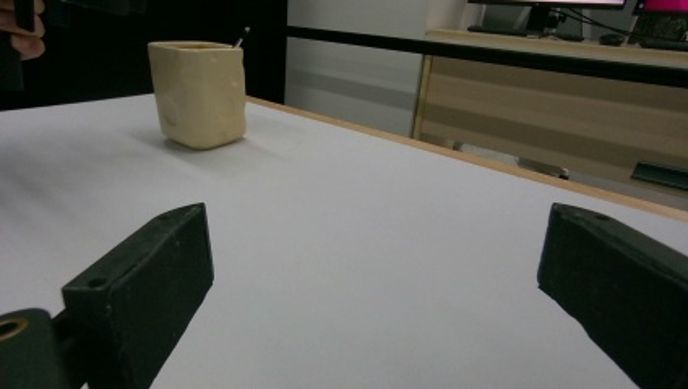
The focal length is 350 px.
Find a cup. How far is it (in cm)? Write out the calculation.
Pixel: (197, 68)
Endpoints: (157, 96), (244, 92)
Span in pixels = √((244 - 157)² + (96 - 92)²) = 87 px
Real span ≈ 9.5 cm
Distance from the camera = focal length · real span / span in pixels = 350 · 9.5 / 87 = 38.2 cm
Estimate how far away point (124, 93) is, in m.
1.125
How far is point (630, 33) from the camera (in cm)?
140.1
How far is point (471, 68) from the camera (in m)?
1.381
